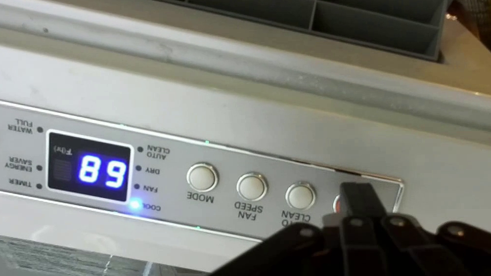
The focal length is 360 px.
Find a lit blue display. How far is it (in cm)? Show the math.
Location: (91, 167)
Endpoints: (48, 160), (131, 174)
Size in pixels = sqrt((131 - 48)**2 + (174 - 160)**2) = 84 px
Actual size ~ 4.1 cm
Depth = focal length * actual size / size in pixels = 360 * 4.1 / 84 = 17.6 cm
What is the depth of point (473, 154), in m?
0.18
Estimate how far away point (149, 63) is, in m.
0.18
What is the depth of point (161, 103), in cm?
17.3
